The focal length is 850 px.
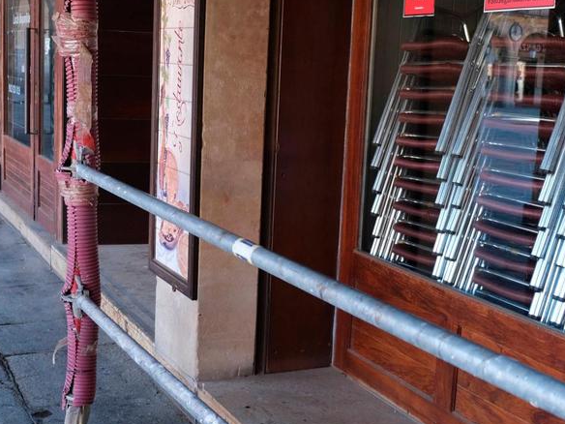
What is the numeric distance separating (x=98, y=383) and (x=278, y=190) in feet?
3.94

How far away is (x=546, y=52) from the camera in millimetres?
2721

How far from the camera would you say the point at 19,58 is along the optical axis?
672 centimetres

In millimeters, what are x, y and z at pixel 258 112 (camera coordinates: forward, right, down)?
(3321, -91, -386)

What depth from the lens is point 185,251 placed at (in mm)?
3384

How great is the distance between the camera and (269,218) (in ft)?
11.1

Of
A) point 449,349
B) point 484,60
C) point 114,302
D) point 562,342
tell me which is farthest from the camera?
point 114,302

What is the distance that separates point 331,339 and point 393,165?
2.64 feet

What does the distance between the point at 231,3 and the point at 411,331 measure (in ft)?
7.33

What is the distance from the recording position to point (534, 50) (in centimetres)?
275

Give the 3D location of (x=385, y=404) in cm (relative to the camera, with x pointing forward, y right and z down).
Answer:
(326, 40, 74)

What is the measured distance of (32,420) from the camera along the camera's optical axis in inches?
131

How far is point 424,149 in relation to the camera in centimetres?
320

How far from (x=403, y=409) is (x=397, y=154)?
0.97 meters

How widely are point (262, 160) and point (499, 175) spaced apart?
94cm

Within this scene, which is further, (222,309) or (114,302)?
(114,302)

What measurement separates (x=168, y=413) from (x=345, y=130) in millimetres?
1342

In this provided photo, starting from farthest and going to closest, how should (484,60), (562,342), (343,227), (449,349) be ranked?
1. (343,227)
2. (484,60)
3. (562,342)
4. (449,349)

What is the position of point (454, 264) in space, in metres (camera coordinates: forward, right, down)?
(3.01, 0.61, 0.19)

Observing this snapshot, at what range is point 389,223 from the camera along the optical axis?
131 inches

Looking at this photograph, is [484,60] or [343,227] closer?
[484,60]

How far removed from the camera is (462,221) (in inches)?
119

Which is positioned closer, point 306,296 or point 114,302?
point 306,296
